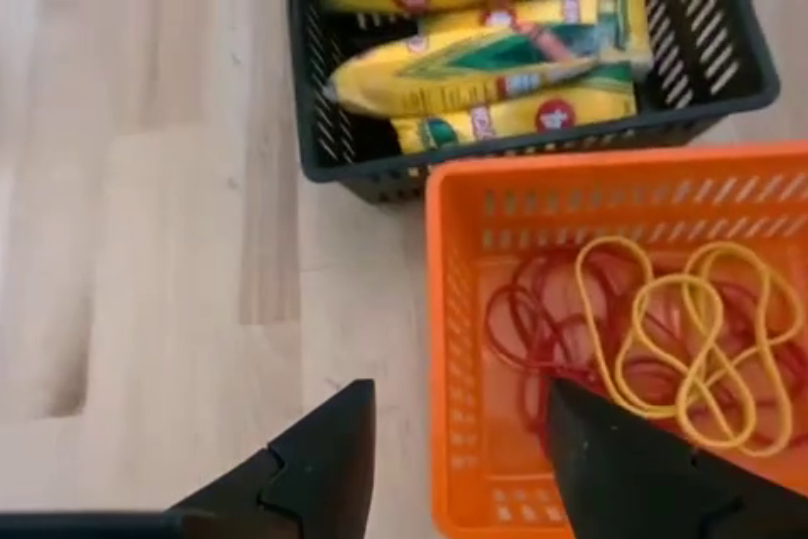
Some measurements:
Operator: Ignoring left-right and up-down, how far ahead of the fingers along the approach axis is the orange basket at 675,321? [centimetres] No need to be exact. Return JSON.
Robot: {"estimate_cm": 9}
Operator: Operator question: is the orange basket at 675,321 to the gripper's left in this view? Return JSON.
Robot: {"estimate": false}
